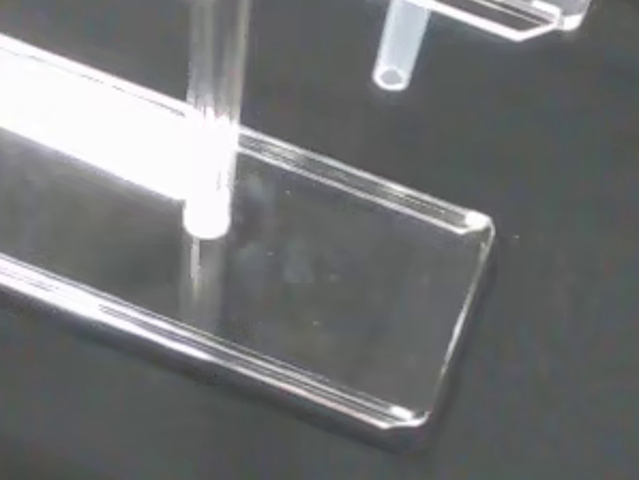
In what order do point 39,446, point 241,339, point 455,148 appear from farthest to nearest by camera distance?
1. point 455,148
2. point 241,339
3. point 39,446

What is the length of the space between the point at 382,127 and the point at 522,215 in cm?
6.6

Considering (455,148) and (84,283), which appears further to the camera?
(455,148)

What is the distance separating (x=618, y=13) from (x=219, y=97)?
0.779 feet

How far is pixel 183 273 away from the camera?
1.544 ft

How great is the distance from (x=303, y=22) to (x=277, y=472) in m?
0.205

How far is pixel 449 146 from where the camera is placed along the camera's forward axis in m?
0.522

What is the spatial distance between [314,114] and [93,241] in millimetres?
106

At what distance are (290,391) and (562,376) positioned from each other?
3.91 inches

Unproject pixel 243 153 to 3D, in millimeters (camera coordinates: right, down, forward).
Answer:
(-29, -34, 506)

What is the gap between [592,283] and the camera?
49.4 cm

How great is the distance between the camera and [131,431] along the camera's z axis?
43.4 cm

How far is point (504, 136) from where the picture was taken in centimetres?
53.0

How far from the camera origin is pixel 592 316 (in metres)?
0.485

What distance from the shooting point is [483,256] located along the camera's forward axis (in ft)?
1.615

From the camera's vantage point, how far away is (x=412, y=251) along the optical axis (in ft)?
1.607

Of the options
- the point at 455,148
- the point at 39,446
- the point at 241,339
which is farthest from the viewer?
the point at 455,148

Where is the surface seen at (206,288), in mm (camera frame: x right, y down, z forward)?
(-40, 17, 469)

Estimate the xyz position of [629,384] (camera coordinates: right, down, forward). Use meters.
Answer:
(0.112, 0.052, 0.471)

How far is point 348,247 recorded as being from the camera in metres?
0.487

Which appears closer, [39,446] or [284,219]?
[39,446]

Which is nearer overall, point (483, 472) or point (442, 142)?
point (483, 472)

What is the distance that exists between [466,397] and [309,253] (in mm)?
79
